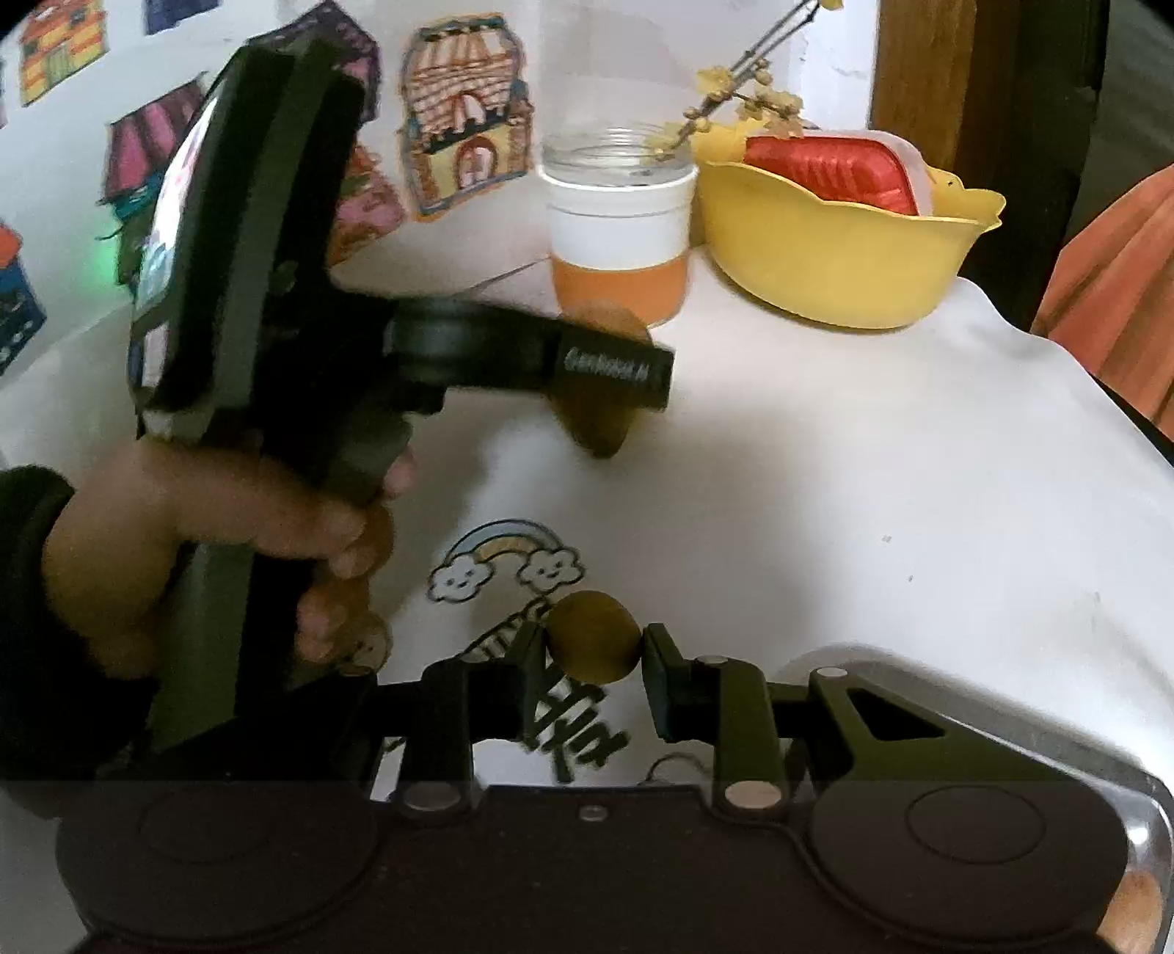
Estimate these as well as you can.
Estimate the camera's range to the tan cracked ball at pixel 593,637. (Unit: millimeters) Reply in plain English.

The camera sees the tan cracked ball at pixel 593,637 at a depth of 129 millimeters.

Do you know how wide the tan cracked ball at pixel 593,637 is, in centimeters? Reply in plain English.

From the image, the width of the tan cracked ball at pixel 593,637 is estimated at 2.5 centimeters.

